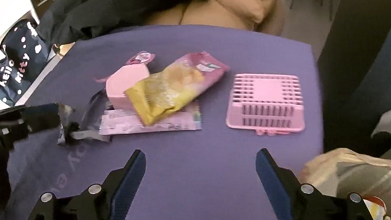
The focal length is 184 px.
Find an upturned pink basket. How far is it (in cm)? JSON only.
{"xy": [266, 102], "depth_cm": 16.5}
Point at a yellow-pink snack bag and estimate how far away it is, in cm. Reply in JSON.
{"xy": [176, 84], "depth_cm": 20.9}
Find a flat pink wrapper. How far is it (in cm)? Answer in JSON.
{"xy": [155, 127], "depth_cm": 18.8}
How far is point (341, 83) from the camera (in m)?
0.33
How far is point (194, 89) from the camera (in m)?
0.20
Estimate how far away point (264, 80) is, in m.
0.18
